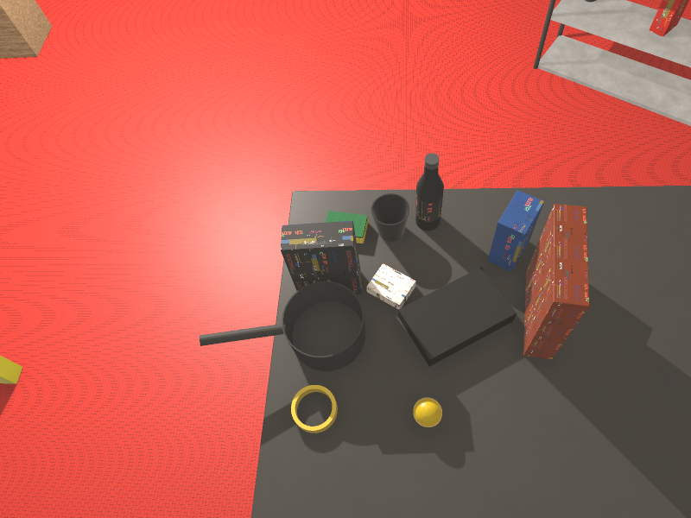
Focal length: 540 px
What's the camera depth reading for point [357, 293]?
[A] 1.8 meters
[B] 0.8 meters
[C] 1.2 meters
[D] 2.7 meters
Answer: [C]
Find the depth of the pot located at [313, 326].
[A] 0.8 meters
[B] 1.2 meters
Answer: [B]
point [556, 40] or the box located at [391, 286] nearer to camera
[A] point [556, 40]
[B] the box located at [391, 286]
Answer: [B]
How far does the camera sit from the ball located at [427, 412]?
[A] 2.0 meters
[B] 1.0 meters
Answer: [B]
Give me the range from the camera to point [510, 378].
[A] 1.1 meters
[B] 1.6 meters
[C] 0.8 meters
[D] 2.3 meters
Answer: [A]
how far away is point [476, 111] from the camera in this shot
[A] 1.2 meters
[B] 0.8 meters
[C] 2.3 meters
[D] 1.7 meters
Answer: [C]
